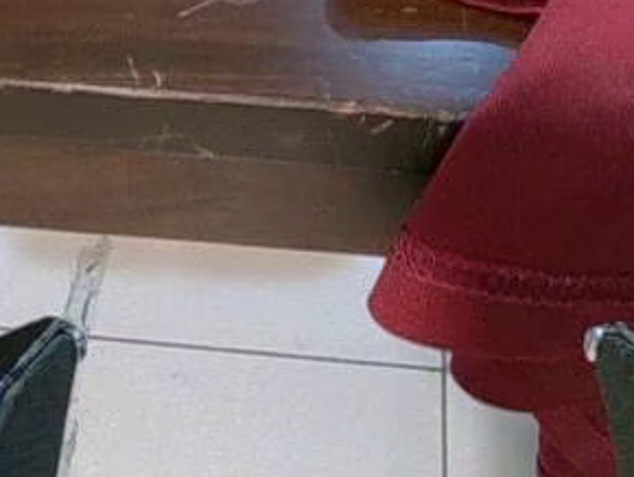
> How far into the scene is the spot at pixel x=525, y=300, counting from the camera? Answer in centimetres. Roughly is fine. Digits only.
16
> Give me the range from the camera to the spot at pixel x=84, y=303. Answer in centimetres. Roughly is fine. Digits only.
87
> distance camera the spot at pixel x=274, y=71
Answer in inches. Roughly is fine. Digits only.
6
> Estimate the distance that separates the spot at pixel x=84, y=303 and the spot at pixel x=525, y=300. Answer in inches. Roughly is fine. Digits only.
30
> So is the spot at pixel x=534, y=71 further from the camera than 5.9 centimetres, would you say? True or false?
True.
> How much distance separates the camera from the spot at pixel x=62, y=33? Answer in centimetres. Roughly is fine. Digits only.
17
